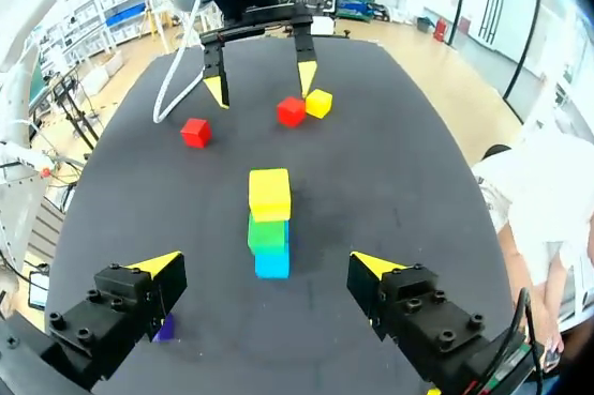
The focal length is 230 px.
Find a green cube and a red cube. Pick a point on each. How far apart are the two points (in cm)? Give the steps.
Green cube: at (266, 238), depth ≈ 17.4 cm
Red cube: at (195, 133), depth ≈ 29.5 cm
Difference across the image ≈ 14.9 cm
Depth difference = 29.5 - 17.4 = 12.1 cm
Total distance = √(difference across the image² + depth difference²) = √(14.9² + 12.1²) = 19.2 cm
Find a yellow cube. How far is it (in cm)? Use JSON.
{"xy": [318, 101], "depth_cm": 32.5}
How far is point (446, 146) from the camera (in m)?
0.301
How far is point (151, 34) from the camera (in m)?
3.229
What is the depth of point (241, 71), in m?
0.442
